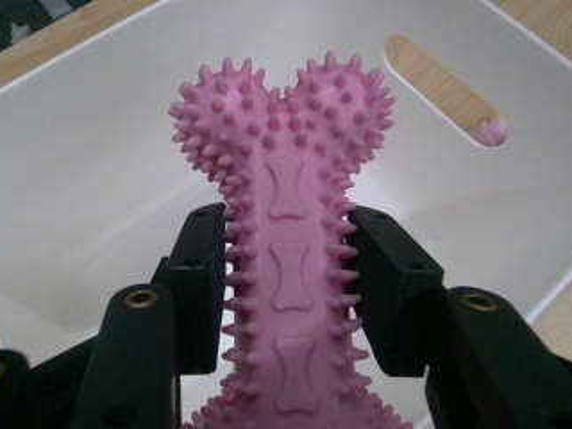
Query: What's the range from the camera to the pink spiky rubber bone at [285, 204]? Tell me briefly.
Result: The distance from the camera to the pink spiky rubber bone at [285, 204] is 8.2 cm.
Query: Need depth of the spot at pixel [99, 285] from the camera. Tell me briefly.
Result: From the viewpoint of this photo, the spot at pixel [99, 285] is 25.1 cm away.
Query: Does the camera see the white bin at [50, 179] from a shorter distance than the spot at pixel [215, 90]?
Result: no
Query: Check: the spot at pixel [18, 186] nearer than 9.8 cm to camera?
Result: no
